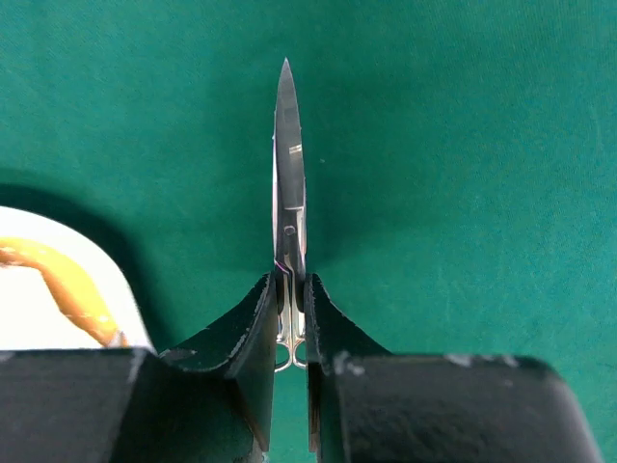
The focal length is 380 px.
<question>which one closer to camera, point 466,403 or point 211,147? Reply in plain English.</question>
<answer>It looks like point 466,403 is nearer.</answer>
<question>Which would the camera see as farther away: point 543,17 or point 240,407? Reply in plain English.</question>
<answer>Looks like point 543,17.</answer>
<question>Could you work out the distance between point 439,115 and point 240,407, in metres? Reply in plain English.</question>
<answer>Estimated: 0.106 meters.</answer>
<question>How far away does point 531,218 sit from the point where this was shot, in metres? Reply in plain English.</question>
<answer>Its depth is about 0.150 meters.</answer>
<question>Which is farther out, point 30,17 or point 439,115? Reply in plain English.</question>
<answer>Point 439,115 is the farther one.</answer>
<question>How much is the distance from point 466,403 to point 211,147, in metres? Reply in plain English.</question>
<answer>Around 0.109 meters.</answer>
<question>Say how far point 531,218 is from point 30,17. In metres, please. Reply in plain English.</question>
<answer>0.176 meters or so.</answer>
